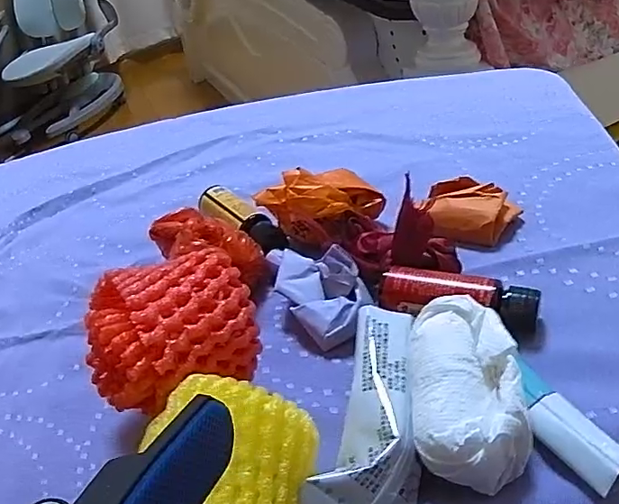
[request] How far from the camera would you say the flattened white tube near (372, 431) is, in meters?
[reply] 0.179 m
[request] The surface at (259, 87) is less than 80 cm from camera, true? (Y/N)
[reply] N
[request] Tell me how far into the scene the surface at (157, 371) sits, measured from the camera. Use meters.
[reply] 0.191 m
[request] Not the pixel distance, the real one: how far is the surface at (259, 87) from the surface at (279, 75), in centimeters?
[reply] 23.5 cm
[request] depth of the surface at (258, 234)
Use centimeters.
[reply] 29.5 cm
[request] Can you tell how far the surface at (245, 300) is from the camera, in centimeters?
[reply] 22.3 cm
